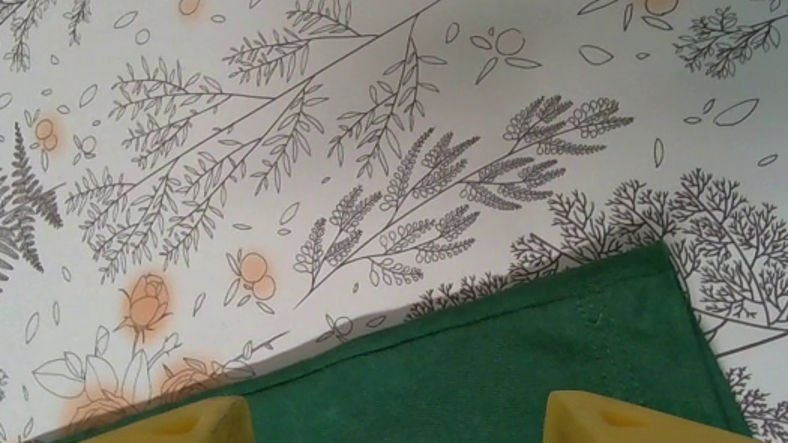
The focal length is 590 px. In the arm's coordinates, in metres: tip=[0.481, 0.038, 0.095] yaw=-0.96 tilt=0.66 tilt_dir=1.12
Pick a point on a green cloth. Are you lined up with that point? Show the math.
Green cloth: pixel (398, 439)
Going straight down, the gripper lands at: (490, 355)
Offset right in the image ≈ -0.029 m
Offset up in the image ≈ -0.025 m
Image right, in the arm's axes = (cos(yaw), sin(yaw)) = (cos(-0.96), sin(-0.96)) = (0.574, -0.819)
Image up, in the arm's axes = (-sin(yaw), cos(yaw)) = (0.819, 0.574)
Move = offset right × image right + offset up × image up = -0.029 × (0.574, -0.819) + (-0.025) × (0.819, 0.574) = (-0.037, 0.009) m
Target = tip + move = (0.481, 0.038) + (-0.037, 0.009) = (0.444, 0.047) m
Length of the move = √((-0.037)² + 0.009²) = 0.038 m
Lined up (within 0.02 m)? 0.038 ≥ 0.02, so no
